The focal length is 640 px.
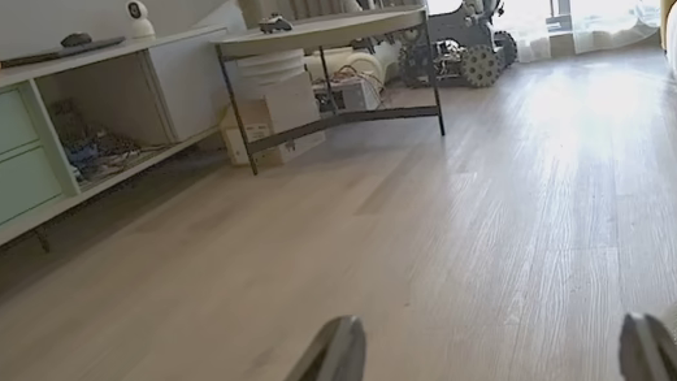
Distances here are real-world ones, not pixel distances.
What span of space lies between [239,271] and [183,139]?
0.879 meters

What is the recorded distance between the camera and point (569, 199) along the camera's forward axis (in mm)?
1552

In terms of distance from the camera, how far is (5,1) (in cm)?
230.4

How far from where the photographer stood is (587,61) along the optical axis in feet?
10.631

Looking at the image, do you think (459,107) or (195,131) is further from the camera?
(459,107)

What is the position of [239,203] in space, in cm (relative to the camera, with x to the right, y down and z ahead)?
(-30.3, 4.6, 219.2)

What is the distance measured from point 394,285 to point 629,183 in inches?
27.30

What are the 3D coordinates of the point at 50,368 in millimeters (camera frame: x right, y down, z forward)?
(-550, 351, 1389)

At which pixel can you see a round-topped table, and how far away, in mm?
(342, 27), 2267 mm

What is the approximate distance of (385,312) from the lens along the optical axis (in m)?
1.249

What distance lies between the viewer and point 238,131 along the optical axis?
8.313 ft

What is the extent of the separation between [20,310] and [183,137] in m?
0.831

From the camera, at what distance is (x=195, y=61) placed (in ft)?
8.124

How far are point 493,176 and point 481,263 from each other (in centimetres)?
58.7

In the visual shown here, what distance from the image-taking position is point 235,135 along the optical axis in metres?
2.545

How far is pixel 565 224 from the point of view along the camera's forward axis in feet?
4.660

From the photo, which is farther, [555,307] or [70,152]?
[70,152]

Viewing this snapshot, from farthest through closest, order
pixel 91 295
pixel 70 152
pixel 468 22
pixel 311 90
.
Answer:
1. pixel 468 22
2. pixel 311 90
3. pixel 70 152
4. pixel 91 295
